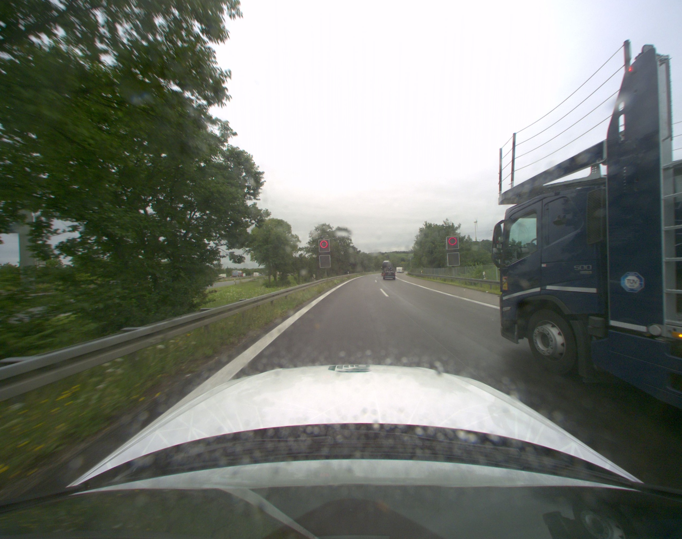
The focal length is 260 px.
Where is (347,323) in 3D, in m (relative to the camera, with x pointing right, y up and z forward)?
(0.05, -1.58, 7.38)

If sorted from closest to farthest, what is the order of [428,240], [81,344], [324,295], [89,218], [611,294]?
[611,294] → [81,344] → [89,218] → [324,295] → [428,240]

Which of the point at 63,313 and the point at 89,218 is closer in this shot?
the point at 63,313

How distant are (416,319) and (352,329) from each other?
231cm

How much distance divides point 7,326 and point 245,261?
8824 mm

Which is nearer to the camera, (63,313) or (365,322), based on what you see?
(63,313)

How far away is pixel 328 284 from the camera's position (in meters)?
22.5

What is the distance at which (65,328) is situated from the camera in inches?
140

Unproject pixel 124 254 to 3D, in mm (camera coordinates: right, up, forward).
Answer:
(-7022, 420, 8105)

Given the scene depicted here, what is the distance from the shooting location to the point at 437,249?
49520 mm

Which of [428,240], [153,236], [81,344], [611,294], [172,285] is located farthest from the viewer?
[428,240]

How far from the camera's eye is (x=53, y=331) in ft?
9.87

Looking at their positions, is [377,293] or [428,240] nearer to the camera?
[377,293]

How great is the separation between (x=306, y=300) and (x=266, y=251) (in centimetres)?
2276

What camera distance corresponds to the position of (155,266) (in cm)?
959

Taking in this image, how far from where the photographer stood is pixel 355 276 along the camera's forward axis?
170 ft

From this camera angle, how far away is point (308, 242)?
38.7 metres

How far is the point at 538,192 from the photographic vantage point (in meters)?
4.41

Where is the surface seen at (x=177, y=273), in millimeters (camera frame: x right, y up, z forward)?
(-6248, -210, 9505)

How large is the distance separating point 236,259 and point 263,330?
625cm

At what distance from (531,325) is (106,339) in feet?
20.9

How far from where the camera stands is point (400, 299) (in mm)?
13088

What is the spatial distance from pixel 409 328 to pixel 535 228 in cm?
366
